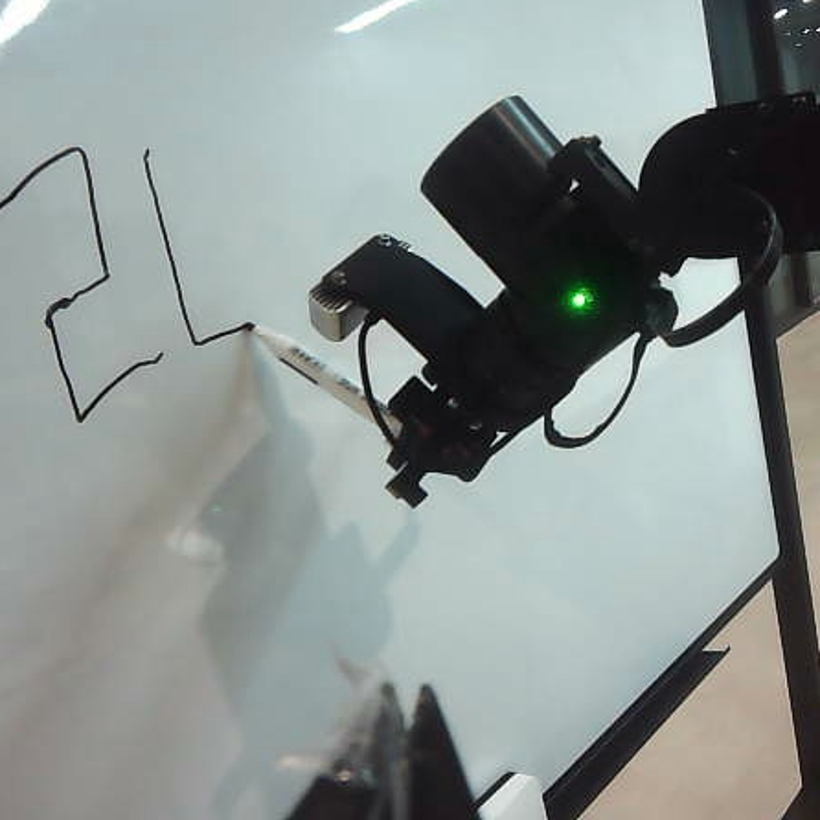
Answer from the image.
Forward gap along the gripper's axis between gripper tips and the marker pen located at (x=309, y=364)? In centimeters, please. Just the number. 40.2
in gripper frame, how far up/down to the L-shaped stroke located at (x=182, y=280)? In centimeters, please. 10.2 down
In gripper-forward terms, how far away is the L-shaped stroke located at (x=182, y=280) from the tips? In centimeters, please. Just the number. 38.1
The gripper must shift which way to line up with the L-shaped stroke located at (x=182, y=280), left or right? left
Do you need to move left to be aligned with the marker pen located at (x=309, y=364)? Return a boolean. True
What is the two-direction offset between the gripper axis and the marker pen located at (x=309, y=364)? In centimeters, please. 10.4 left and 16.8 down
